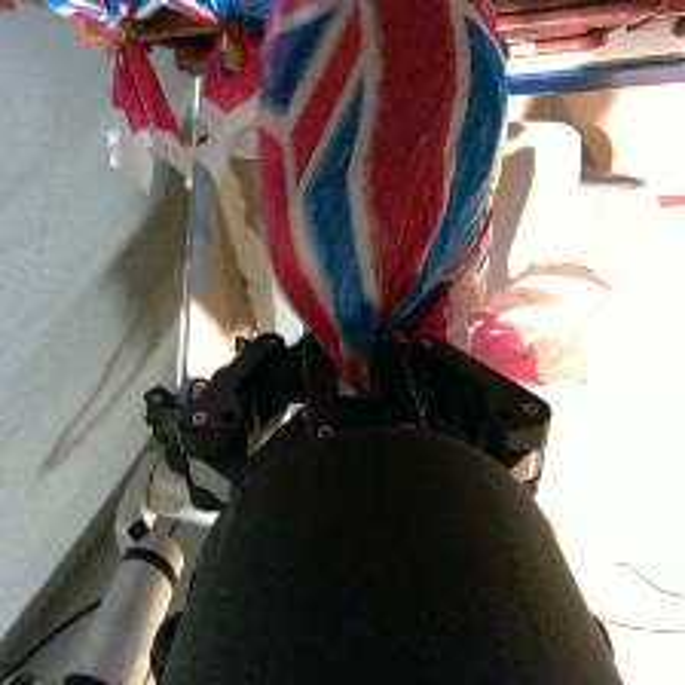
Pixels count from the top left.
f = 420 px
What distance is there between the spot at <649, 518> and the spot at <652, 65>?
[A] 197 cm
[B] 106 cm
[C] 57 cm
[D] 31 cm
[C]
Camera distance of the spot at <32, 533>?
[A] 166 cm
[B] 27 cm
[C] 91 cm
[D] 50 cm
[D]
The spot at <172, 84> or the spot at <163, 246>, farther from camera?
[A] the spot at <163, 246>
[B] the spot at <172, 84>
[A]
